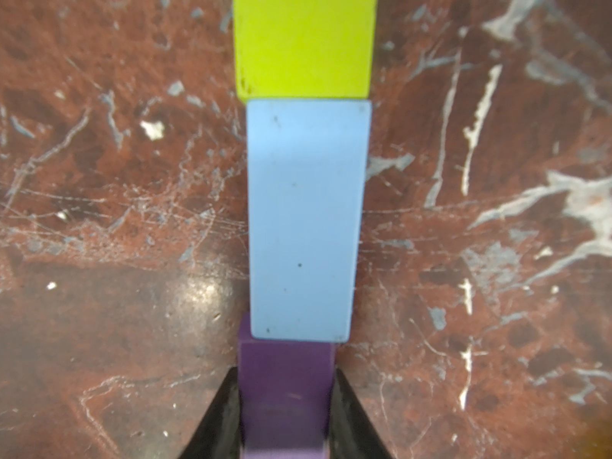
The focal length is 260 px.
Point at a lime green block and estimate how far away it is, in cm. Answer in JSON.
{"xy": [303, 42], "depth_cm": 5.5}
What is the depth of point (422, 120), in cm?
7.2
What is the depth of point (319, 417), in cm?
8.2
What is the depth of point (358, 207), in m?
0.064
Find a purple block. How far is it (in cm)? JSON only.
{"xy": [285, 370], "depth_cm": 7.8}
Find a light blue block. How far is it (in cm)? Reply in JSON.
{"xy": [308, 136], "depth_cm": 6.0}
